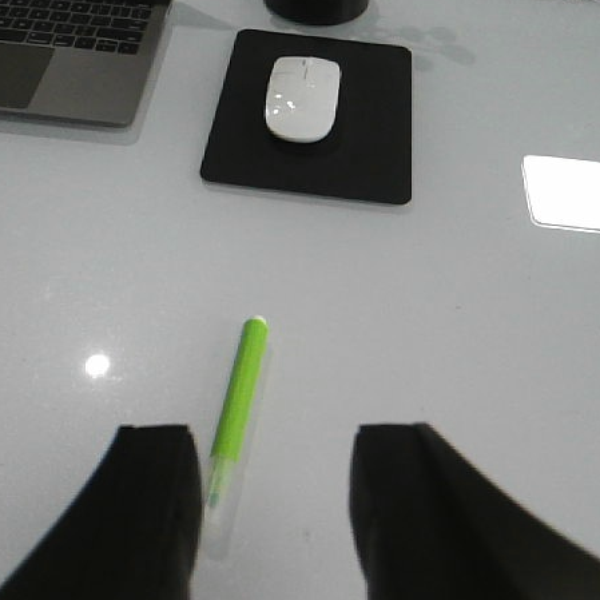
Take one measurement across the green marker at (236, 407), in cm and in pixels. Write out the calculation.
True size: about 12.6 cm
Edges: (208, 520), (259, 317)
Size in pixels = sqrt((259 - 208)^2 + (520 - 317)^2) = 209 px
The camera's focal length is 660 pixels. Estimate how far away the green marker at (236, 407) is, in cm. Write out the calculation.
Depth = focal length * true size / size in pixels = 660 * 12.6 / 209 = 39.8 cm
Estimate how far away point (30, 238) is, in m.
0.466
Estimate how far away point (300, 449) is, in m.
0.381
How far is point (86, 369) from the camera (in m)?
0.405
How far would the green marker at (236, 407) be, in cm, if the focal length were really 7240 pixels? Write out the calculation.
Depth = focal length * true size / size in pixels = 7240 * 12.6 / 209 = 436.5 cm
